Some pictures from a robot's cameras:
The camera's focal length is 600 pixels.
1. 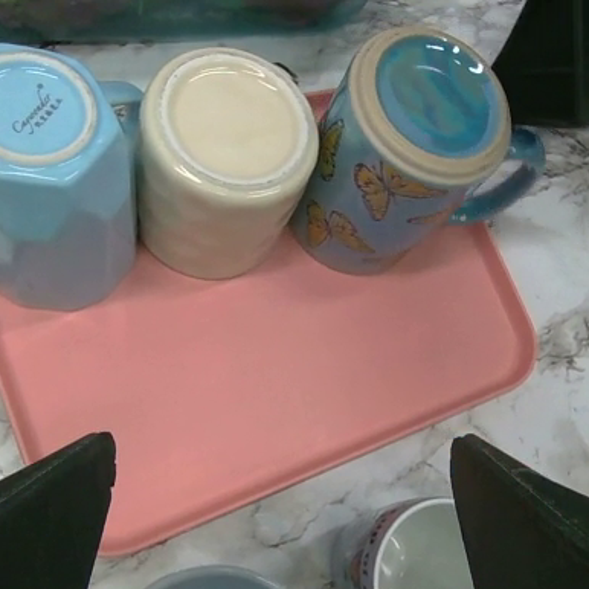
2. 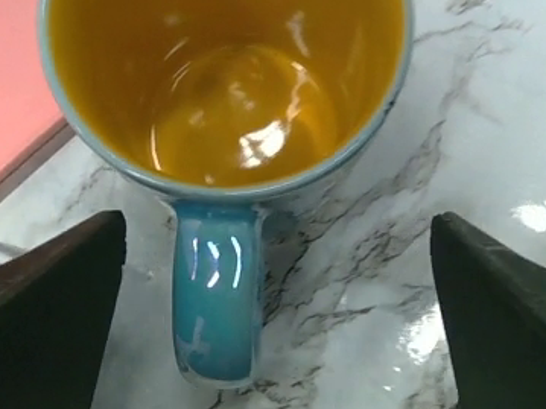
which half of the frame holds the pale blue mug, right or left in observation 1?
left
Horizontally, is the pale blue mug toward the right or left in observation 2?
right
